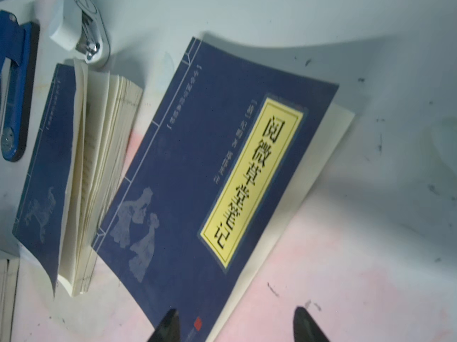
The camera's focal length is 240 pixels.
If every pixel's x is replaced by image width minus x, does the small white stapler at (76,30) then sit to the right or left of the yellow title label at (277,122)?
Answer:
Right.
If I nudge the small white stapler at (76,30) closer to the yellow title label at (277,122), which way does it travel in the photo, right or left?
Answer:
Right.
If the small white stapler at (76,30) and the yellow title label at (277,122) swapped places, would the small white stapler at (76,30) end up farther from the camera than it is now?
Answer:
No.
To touch the yellow title label at (277,122), would the camera have to travel farther than the small white stapler at (76,30) is from it?
Answer:
No.
Plotting raw top-origin pixel (x, y) centers on a standard y-up chart, which point sits nearer the chart's top, the small white stapler at (76,30) or the yellow title label at (277,122)?
Answer:
The yellow title label.
